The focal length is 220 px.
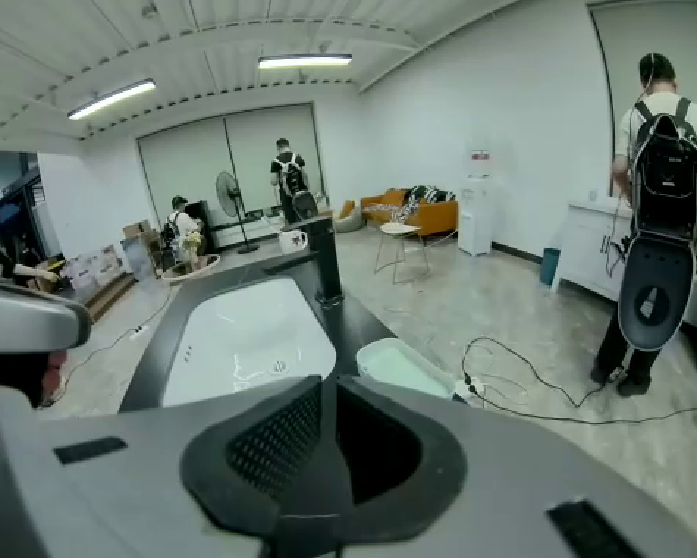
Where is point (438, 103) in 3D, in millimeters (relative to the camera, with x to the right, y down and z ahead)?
(1285, -2393, 2474)

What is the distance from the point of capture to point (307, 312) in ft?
1.64

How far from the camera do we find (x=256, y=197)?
3961 mm

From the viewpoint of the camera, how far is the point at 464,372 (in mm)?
1120

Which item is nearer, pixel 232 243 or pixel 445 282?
pixel 445 282

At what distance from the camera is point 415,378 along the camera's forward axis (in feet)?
0.92

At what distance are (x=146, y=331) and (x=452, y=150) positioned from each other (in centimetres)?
422.4

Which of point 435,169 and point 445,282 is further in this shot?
point 435,169

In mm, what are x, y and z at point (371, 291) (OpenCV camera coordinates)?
(220, 116, 2065)

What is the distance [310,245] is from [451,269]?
2134 mm

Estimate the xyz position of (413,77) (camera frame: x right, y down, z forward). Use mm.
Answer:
(1047, -3031, 2590)

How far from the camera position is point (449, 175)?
282.3cm

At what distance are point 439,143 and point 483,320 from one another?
8.488ft

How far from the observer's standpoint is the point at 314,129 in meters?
3.92

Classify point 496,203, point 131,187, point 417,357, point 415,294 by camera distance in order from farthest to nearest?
1. point 131,187
2. point 496,203
3. point 415,294
4. point 417,357

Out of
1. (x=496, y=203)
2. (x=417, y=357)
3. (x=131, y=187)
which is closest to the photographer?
(x=417, y=357)

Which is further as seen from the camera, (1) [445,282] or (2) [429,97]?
(2) [429,97]

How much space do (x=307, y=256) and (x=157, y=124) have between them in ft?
15.86

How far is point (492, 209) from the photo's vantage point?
2.31 metres

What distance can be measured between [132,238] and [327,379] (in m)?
4.42

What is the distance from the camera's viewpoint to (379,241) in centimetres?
332.0

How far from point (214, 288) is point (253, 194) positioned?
156.45 inches

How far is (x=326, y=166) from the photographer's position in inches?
163.72
